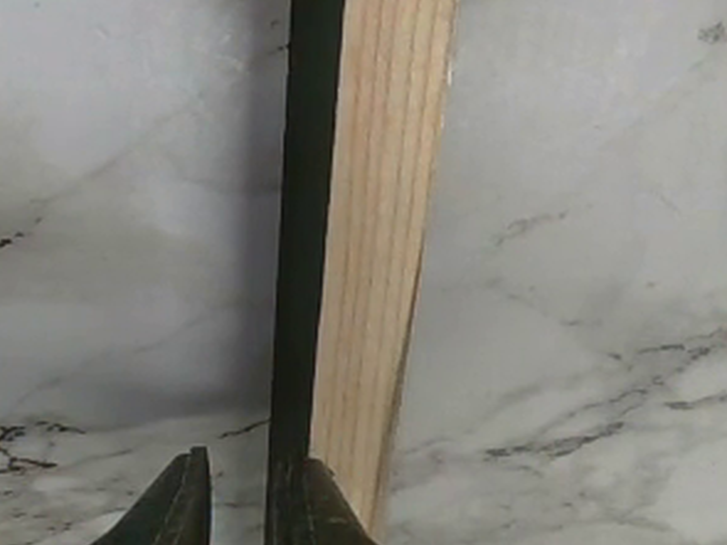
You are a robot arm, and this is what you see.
### What's the distance to pixel column 693, row 403 from the camera position?
Around 20.4 centimeters.

### Estimate the camera's range to pixel column 119, row 427.
Around 15.7 centimeters.

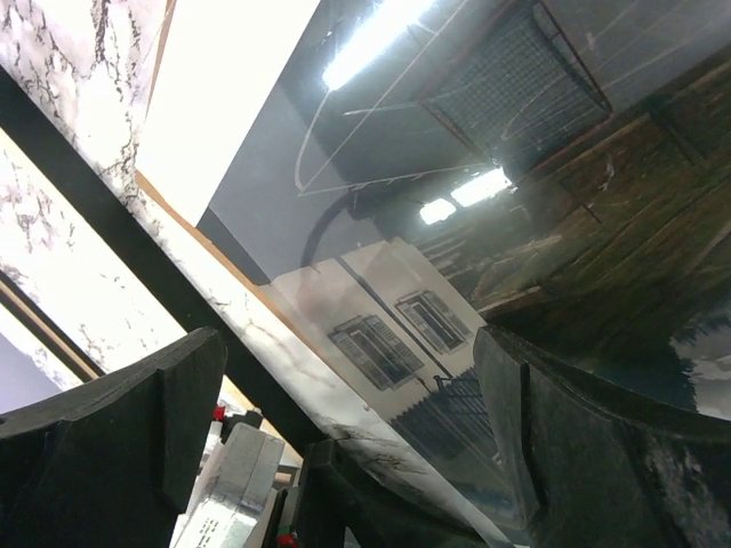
### What's the distance to pixel column 401, row 164 from the camera position?
Around 12.8 centimeters.

### Estimate the camera's range to pixel column 484, row 241.
Around 13.0 centimeters.

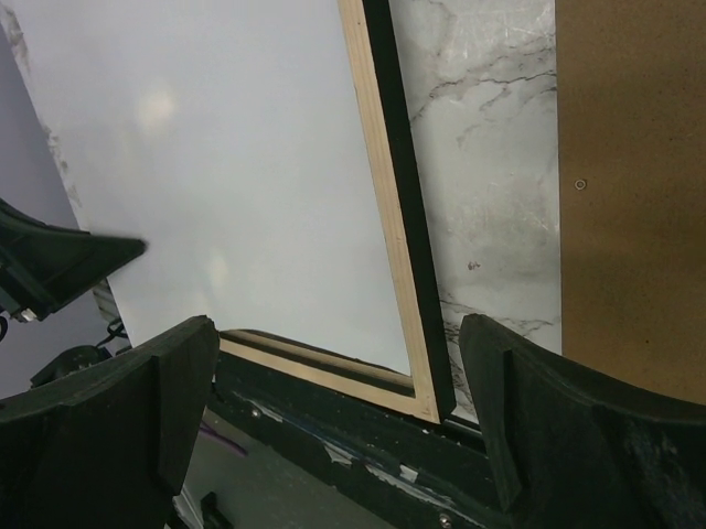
### What's the distance to pixel column 52, row 423 from the camera position?
Around 6.8 centimeters.

### Estimate the camera's range to pixel column 661, row 295.
Around 17.2 centimeters.

